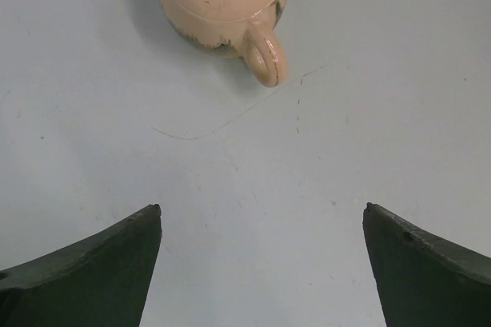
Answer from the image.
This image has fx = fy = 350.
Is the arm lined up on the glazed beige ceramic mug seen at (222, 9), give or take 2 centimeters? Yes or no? No
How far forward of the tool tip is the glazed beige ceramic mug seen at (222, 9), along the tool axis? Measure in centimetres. 15.5 centimeters
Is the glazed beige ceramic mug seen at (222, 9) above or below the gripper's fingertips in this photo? Above
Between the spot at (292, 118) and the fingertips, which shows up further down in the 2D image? The fingertips
